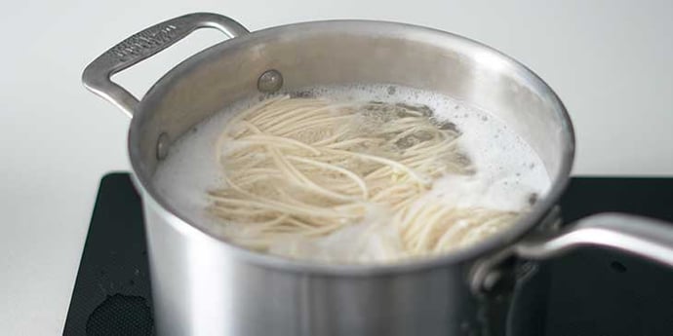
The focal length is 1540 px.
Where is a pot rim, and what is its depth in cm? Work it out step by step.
Location: (350, 269)
Edges: (128, 148), (569, 164)
Apparent size = sqrt((569 - 128)**2 + (164 - 148)**2) = 441 px
True size ~ 19.7 cm
Depth = focal length * true size / apparent size = 1540 * 19.7 / 441 = 68.8 cm
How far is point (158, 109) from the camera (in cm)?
78.1
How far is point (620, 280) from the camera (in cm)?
87.8
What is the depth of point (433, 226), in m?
0.749
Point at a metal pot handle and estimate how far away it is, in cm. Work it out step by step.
Location: (146, 50)
Edges: (86, 87), (226, 17)
Apparent size = sqrt((226 - 86)**2 + (87 - 17)**2) = 157 px
True size ~ 8.3 cm
Depth = focal length * true size / apparent size = 1540 * 8.3 / 157 = 81.4 cm
